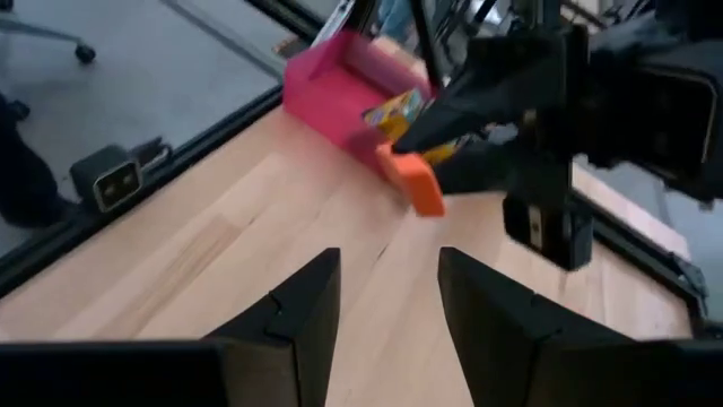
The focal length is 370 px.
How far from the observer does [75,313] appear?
291 millimetres

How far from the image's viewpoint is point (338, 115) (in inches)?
19.03

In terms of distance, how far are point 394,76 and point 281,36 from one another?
179.8cm

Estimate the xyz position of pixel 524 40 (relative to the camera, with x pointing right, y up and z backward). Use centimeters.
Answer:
(7.4, 7.2, -16.3)

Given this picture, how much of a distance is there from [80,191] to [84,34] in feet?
5.81

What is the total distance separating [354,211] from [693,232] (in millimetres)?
2987

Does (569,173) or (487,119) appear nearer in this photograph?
(487,119)

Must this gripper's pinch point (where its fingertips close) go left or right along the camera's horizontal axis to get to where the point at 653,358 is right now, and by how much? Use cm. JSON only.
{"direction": "right", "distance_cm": 2.1}

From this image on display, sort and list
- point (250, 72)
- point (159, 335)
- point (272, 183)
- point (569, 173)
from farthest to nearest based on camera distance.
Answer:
1. point (250, 72)
2. point (272, 183)
3. point (159, 335)
4. point (569, 173)

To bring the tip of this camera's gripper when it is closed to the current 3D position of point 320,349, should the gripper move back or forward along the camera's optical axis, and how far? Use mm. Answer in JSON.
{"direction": "back", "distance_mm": 34}

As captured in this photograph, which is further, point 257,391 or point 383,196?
point 383,196

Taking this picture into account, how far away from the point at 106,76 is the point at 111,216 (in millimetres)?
1539

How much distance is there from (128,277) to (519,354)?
1.145ft

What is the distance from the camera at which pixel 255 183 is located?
1.416 ft

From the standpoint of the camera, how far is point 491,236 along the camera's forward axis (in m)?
0.53

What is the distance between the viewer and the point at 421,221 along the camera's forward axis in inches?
19.60

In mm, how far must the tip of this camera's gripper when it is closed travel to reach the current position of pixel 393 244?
349

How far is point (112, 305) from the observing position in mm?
304

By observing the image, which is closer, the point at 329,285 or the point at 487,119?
the point at 329,285

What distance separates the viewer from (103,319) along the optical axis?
0.972ft

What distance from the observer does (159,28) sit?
1.81 metres

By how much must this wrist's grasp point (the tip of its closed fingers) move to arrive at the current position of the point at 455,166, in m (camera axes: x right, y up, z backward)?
(0.039, 0.037, -0.080)

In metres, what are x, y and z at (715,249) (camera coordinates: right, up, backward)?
(2.356, -0.314, -2.411)

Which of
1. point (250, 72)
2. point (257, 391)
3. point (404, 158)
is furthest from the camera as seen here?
point (250, 72)

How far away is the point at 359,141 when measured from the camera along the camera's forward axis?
1.622 feet

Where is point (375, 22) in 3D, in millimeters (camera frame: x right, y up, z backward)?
(26, 299, -609)
